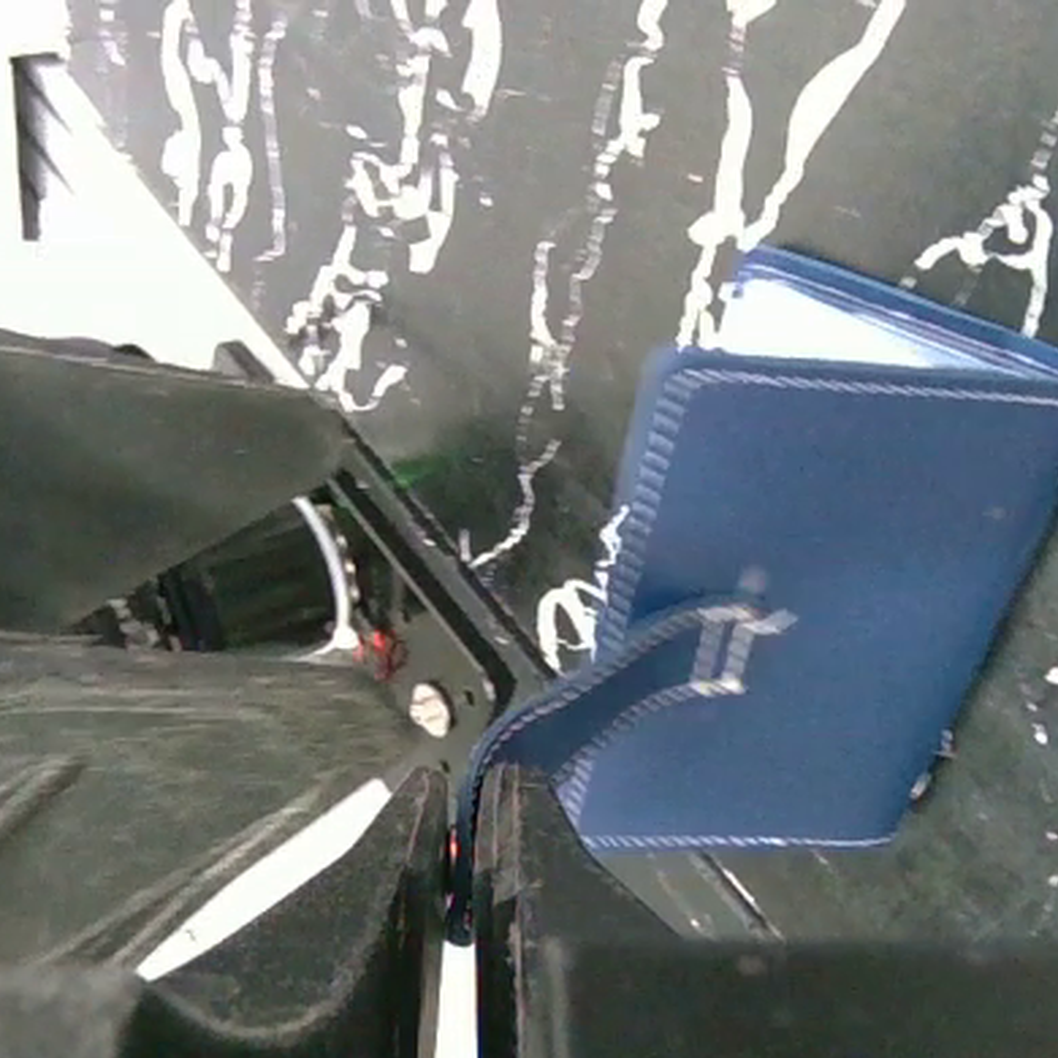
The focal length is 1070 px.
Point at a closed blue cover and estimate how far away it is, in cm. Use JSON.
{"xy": [853, 611], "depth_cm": 18.8}
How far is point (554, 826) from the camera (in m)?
0.113
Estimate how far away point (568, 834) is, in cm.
11.2
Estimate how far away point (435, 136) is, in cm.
28.8
